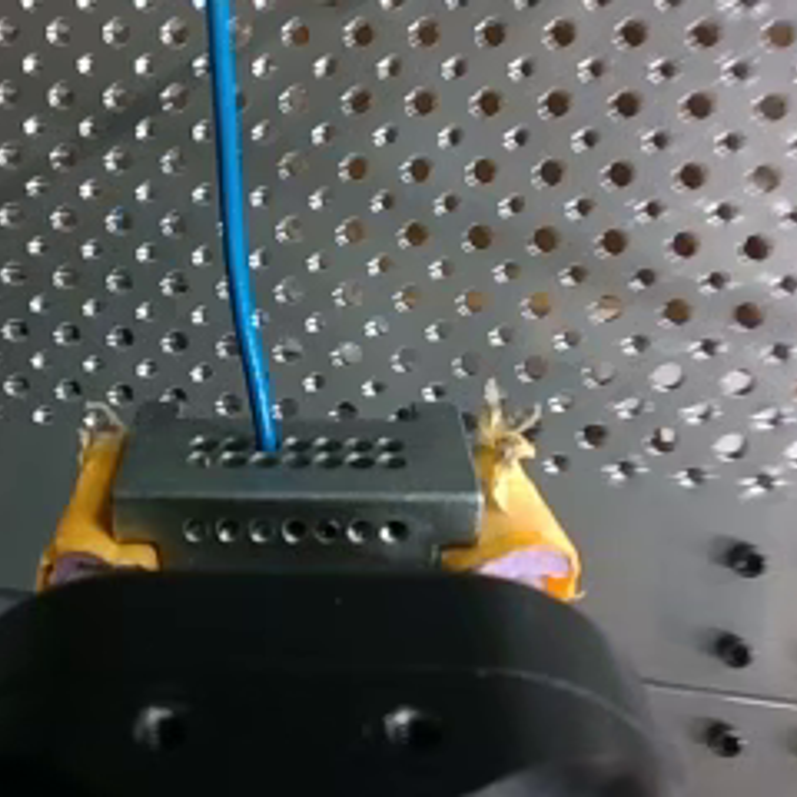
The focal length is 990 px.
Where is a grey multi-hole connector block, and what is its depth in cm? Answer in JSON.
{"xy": [360, 499], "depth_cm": 11.5}
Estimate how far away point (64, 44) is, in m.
0.332
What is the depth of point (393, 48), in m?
0.308
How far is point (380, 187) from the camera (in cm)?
31.6
